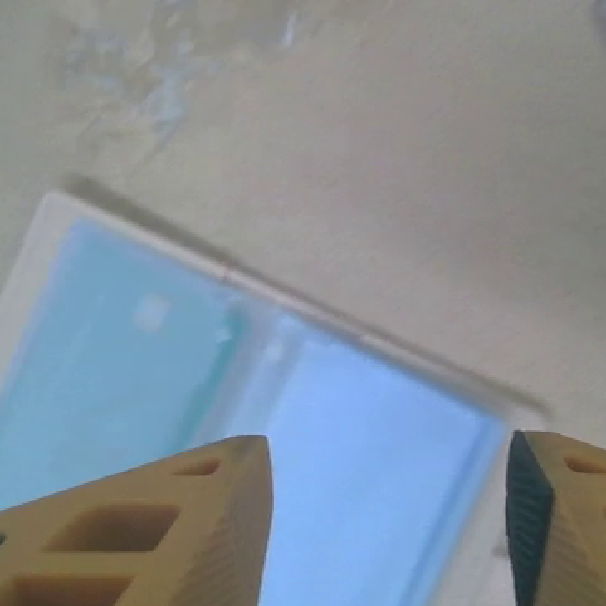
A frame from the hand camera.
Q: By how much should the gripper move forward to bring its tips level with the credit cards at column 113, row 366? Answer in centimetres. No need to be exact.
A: 9
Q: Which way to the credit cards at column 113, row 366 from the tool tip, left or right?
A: left
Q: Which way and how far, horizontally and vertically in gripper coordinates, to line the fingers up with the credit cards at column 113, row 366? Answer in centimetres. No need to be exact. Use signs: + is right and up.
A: -8, -5
